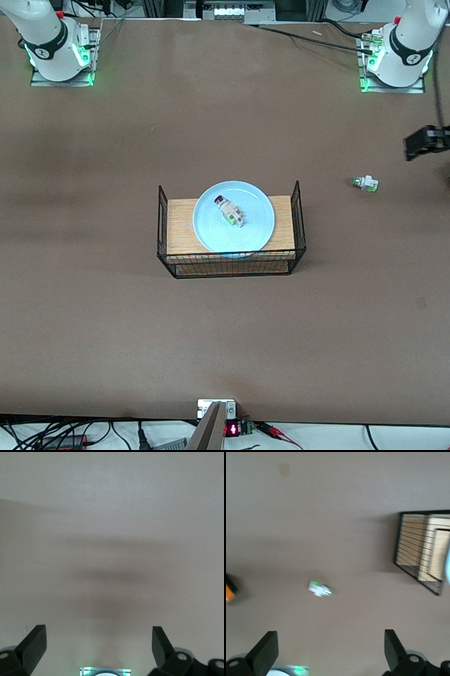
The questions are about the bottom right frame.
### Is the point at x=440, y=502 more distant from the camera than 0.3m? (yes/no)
yes

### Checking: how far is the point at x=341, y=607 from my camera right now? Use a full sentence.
The camera's distance to the point at x=341, y=607 comes out to 0.602m.

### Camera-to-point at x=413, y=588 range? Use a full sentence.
The camera sees the point at x=413, y=588 at a depth of 0.596m.

